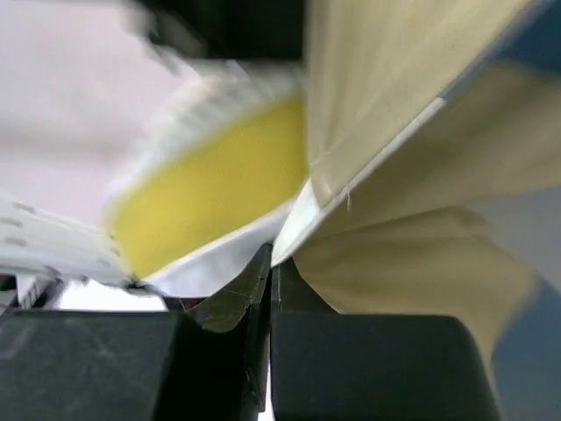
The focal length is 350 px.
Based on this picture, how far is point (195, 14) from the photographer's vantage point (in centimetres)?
11.8

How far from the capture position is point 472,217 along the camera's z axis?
294mm

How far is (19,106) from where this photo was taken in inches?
22.02

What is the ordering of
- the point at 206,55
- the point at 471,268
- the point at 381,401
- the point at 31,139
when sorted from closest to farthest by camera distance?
the point at 381,401 < the point at 206,55 < the point at 471,268 < the point at 31,139

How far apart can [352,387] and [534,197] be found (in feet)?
1.099

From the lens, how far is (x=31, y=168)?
629 millimetres

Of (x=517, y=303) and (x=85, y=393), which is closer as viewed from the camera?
(x=85, y=393)

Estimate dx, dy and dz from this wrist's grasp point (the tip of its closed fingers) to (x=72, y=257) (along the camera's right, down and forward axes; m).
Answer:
(-0.239, 0.037, 0.239)

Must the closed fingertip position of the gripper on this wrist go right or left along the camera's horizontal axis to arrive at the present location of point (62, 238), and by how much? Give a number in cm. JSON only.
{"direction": "left", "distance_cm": 23.9}

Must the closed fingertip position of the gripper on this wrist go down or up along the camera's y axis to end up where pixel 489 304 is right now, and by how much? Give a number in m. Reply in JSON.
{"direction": "down", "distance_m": 0.062}

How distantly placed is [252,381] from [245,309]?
0.70 inches

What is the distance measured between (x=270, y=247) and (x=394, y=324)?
107mm

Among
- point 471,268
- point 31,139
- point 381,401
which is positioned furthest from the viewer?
point 31,139

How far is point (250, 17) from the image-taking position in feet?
0.429

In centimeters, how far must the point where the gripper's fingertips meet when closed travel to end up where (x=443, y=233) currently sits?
19.8

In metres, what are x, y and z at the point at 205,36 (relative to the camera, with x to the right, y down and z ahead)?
(-0.029, -0.062, 0.122)

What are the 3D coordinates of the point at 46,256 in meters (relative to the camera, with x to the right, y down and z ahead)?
(-0.257, 0.052, 0.365)

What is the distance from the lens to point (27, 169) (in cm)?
62.3

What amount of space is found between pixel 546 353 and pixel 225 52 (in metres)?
0.328

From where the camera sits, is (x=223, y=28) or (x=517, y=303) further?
(x=517, y=303)

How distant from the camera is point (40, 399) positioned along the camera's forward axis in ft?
0.094

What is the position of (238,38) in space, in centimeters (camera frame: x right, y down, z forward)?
(-1.8, -6.5, 13.1)

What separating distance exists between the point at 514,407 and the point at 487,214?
0.156 metres

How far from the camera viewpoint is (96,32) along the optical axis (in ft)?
1.842

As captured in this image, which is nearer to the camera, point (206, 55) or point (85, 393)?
point (85, 393)

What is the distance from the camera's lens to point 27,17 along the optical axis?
500mm
